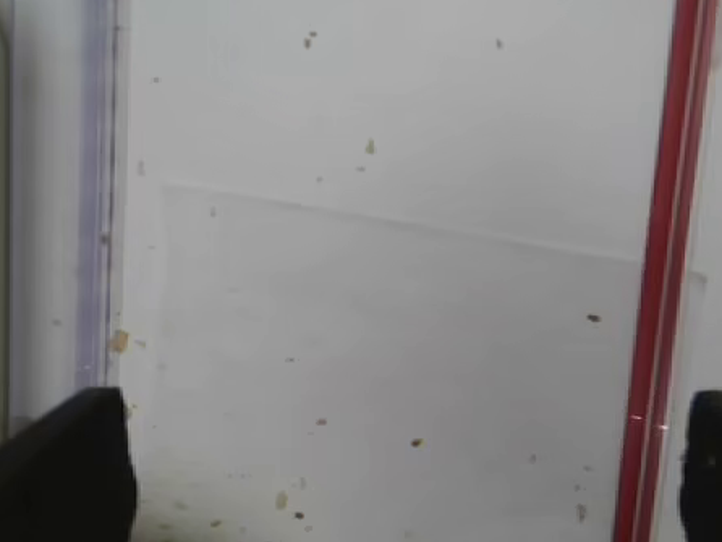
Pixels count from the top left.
Horizontal alignment with the red strip requires moving which way, left or right?
(A) right
(B) left
Answer: A
